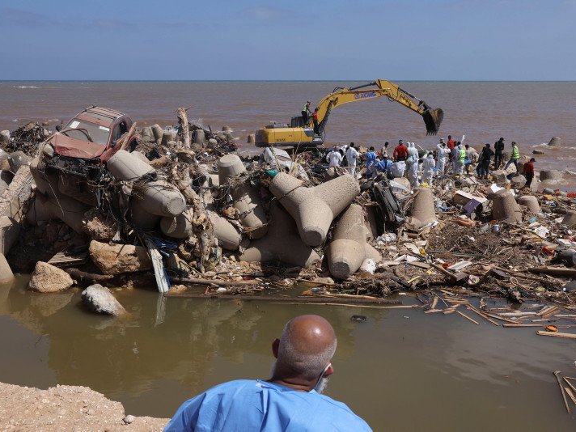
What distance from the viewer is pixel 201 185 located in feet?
38.4

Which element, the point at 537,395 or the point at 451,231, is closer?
the point at 537,395

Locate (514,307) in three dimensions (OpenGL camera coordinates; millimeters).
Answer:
(3887, -1564, -9565)

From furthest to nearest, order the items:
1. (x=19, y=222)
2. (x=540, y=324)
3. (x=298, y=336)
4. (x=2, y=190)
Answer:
(x=2, y=190)
(x=19, y=222)
(x=540, y=324)
(x=298, y=336)

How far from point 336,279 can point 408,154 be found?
8653mm

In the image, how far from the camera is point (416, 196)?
1353 cm

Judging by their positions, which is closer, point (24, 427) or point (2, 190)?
point (24, 427)

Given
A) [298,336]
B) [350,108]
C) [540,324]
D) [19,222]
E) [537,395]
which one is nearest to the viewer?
[298,336]

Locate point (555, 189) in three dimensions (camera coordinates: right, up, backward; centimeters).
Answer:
(964, 95, -2005)

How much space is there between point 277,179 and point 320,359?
8533mm

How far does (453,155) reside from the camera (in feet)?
63.7

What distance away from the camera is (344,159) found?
18.9 m

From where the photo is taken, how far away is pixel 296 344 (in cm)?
253

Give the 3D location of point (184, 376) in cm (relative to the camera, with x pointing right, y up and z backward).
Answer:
(-134, -209, -731)

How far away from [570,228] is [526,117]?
39949 mm

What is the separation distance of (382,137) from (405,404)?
28505mm

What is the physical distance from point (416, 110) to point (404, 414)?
16095 mm

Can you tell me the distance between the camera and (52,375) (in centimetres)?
718

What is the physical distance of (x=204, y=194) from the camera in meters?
11.5

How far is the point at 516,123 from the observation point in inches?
1751

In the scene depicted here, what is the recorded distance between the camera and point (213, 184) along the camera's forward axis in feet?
38.7

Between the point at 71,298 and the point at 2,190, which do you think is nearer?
the point at 71,298

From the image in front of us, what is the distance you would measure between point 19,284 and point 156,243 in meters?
2.58
